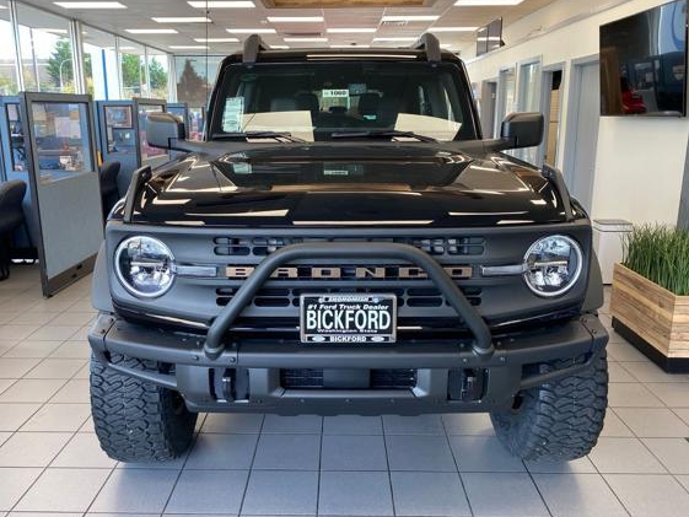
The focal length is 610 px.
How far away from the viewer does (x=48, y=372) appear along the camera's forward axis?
125 inches

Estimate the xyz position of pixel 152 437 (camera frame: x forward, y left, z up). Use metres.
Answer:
(2.09, 0.65, -0.61)

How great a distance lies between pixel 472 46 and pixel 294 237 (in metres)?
15.4

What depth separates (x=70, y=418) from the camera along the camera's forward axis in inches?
106

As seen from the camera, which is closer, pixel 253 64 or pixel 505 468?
pixel 505 468

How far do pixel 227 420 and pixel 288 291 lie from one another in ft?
4.09

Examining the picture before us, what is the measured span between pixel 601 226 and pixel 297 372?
12.2ft

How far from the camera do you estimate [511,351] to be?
1.66 metres

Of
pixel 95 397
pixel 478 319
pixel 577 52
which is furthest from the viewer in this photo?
pixel 577 52

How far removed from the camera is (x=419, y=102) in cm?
271

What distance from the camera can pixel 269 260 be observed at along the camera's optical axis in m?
1.54

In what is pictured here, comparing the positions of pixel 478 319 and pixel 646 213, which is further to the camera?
pixel 646 213

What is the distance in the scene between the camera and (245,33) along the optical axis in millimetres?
13437

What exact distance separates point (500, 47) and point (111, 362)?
11122mm

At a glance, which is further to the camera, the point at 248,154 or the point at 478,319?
the point at 248,154

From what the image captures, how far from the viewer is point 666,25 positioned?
15.5 feet

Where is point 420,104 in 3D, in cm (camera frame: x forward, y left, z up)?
(271, -34, 68)

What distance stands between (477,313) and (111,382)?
1195mm

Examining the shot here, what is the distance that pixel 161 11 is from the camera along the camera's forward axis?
10555 mm

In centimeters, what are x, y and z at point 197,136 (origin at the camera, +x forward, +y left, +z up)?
(301, 73, 60)

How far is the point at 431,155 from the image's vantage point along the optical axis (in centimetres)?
231

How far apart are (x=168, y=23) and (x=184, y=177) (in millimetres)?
11386

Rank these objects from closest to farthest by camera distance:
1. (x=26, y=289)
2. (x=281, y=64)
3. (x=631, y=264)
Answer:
(x=281, y=64) → (x=631, y=264) → (x=26, y=289)
